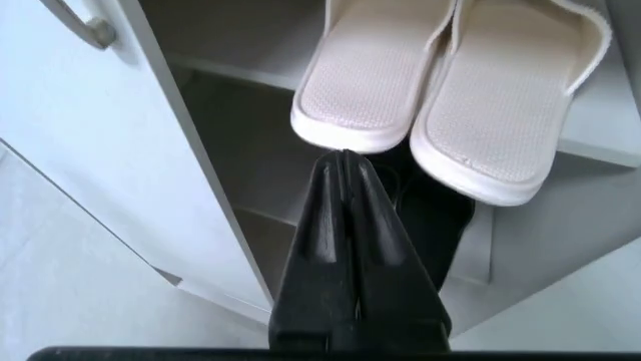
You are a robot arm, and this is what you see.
Operator: In this picture, how far from the camera is point [205, 323]?
Robot: 71.9 cm.
Operator: Let me check the distance from point [97, 261] to point [44, 310].
Robot: 14.2 cm.
Operator: For this image, determine the depth of point [44, 310].
Robot: 75.2 cm.
Operator: how far away is point [41, 296] from the camera in this shot
Robot: 77.3 cm.
Operator: How far off is point [41, 296] from point [225, 339]?
Robot: 47.1 cm.
